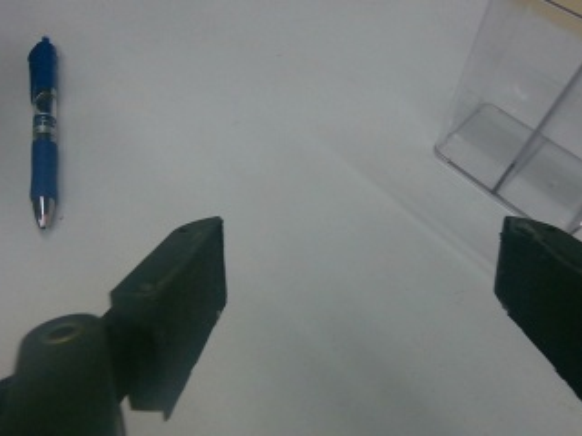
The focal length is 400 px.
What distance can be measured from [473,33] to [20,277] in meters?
0.31

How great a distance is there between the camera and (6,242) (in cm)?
21.0

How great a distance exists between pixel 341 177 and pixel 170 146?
3.95 inches

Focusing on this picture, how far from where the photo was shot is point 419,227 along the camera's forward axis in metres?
0.20

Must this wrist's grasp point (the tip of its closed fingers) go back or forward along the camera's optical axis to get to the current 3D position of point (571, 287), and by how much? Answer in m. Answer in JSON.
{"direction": "back", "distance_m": 0.043}

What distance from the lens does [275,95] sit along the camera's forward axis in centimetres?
24.9

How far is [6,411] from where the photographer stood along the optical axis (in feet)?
0.17

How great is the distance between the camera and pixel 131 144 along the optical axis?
236 mm

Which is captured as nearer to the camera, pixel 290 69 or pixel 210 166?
pixel 210 166

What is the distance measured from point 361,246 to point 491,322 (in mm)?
70

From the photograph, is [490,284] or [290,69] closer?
[490,284]

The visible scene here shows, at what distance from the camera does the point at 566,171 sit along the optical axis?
0.21 meters

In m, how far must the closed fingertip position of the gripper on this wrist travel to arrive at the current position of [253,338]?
0.09

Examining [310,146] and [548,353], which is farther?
[310,146]

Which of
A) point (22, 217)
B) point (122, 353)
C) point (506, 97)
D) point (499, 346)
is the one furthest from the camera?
point (506, 97)

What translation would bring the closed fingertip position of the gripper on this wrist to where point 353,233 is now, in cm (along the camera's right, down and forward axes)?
(1.4, 0.2, 9.0)

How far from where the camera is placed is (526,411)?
0.514 ft

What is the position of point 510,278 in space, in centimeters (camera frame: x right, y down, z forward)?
(5.1, 1.4, 8.8)

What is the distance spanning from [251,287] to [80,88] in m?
0.18

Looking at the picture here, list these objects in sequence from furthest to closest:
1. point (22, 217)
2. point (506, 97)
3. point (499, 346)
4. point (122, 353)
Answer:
point (506, 97) > point (22, 217) > point (499, 346) > point (122, 353)

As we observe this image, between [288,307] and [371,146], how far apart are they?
0.345 ft

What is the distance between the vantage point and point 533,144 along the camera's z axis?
0.723 ft

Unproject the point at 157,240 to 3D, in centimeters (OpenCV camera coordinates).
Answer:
(-6.7, 1.1, 20.5)

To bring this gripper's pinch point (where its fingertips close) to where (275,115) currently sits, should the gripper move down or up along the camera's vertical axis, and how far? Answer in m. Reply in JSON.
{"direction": "up", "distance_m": 0.069}

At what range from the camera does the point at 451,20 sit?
0.28 meters

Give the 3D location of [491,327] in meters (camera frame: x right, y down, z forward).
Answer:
(0.092, 0.051, 0.174)

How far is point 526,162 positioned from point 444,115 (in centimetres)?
5.5
